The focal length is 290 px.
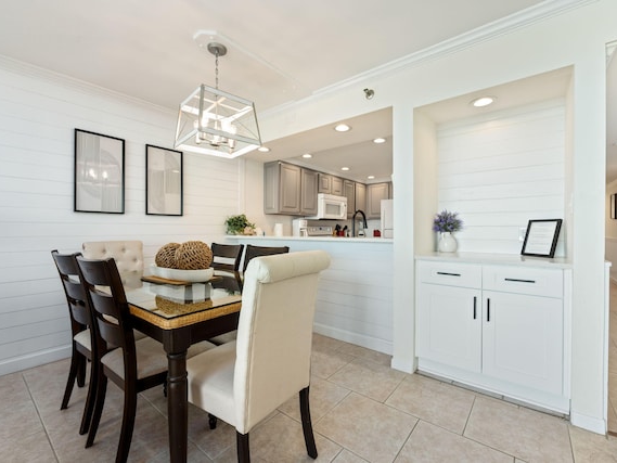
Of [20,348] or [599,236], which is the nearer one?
[599,236]

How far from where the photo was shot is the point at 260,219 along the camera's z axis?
443cm

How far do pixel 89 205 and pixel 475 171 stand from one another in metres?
3.52

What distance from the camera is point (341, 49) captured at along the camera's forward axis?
7.10 feet

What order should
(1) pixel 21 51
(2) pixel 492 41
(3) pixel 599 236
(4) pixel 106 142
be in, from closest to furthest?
(3) pixel 599 236 → (2) pixel 492 41 → (1) pixel 21 51 → (4) pixel 106 142

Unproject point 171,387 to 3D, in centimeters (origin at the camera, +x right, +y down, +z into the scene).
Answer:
(-56, 65, 122)

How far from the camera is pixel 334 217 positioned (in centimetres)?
525

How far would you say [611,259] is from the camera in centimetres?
645

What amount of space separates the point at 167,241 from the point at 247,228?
40.3 inches

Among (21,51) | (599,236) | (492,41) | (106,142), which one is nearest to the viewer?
(599,236)

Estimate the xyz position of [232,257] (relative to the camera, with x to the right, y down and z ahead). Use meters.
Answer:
(-0.70, 0.24, 2.73)

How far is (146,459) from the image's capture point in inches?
57.7

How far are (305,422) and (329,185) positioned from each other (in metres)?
4.48

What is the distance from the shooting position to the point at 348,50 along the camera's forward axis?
217cm

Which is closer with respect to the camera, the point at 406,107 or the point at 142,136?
the point at 406,107

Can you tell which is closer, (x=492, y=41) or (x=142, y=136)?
(x=492, y=41)

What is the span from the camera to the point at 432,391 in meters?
2.02

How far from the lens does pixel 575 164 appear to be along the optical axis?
165 centimetres

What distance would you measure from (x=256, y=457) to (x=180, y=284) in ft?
3.46

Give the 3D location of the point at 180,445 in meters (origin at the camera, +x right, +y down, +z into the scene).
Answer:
(-0.52, 0.88, 1.21)

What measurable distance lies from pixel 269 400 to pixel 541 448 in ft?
4.78

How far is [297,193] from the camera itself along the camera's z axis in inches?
185

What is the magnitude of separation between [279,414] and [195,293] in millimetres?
924
